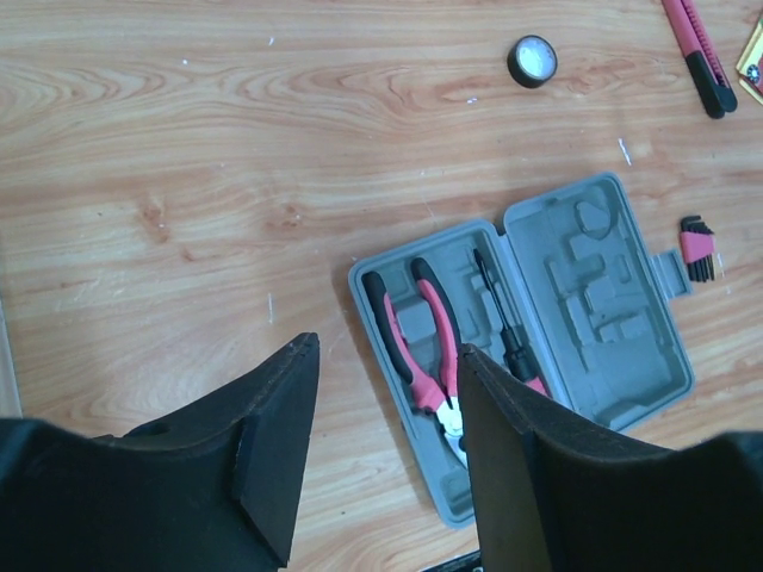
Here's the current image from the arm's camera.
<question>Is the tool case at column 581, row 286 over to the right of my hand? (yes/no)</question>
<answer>yes</answer>
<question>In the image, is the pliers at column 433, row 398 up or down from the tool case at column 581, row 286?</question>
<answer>down</answer>
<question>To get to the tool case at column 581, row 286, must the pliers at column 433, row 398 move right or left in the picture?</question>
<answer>right</answer>
